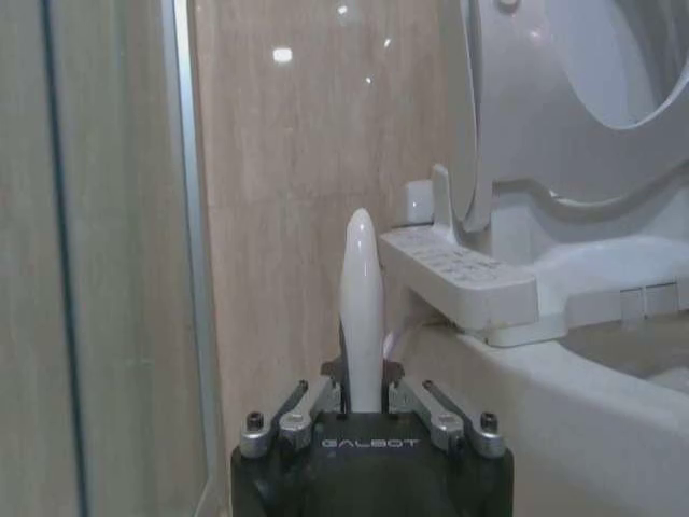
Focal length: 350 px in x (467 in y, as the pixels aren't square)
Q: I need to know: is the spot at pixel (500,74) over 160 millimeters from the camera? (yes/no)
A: yes
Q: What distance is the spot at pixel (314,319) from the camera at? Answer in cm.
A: 72.3
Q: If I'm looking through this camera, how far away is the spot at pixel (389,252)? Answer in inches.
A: 18.2
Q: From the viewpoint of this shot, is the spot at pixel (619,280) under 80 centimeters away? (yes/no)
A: yes
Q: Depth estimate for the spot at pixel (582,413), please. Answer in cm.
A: 26.8
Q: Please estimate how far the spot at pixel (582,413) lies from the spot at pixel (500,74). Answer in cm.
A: 28.0
